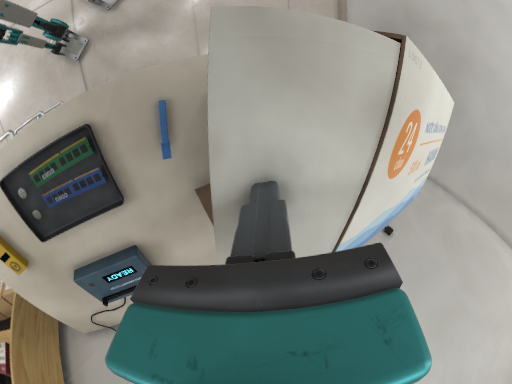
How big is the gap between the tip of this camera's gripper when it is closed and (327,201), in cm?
5.0

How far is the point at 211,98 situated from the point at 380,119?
115 millimetres

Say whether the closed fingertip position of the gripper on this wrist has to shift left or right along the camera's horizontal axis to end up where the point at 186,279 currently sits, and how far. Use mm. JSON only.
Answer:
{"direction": "left", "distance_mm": 34}

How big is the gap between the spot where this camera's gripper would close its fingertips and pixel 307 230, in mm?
54

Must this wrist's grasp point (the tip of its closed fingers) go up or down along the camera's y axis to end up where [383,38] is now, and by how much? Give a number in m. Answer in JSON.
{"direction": "up", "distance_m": 0.102}

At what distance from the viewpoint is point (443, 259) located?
1.848ft

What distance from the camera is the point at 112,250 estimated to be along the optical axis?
335 mm

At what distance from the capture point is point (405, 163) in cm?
17.8

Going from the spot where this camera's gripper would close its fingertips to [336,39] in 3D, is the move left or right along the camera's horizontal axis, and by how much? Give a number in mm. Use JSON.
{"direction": "right", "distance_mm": 39}

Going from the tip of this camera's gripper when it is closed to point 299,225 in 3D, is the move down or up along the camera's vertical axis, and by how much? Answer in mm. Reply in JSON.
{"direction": "down", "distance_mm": 25}

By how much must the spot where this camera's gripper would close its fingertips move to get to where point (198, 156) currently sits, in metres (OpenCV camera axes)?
(-0.110, -0.067, 0.185)

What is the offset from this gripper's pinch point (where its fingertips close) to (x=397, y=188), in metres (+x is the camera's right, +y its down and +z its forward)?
(0.170, -0.009, 0.054)

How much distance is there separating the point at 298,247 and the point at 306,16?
192mm

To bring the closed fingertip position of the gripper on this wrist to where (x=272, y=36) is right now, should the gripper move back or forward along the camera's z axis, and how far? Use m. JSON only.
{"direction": "back", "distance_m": 0.064}

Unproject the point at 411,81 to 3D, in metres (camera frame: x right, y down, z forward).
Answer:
(0.117, -0.083, 0.101)

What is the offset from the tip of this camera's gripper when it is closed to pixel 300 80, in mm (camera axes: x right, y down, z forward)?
(18, -71, -49)

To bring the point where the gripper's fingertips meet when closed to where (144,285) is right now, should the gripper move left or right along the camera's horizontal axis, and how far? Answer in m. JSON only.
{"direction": "left", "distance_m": 0.052}

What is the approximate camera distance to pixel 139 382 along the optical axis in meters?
0.030

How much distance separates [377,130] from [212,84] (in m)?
0.115

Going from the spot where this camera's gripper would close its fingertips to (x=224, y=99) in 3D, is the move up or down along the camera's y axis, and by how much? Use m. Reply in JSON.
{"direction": "up", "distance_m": 0.061}
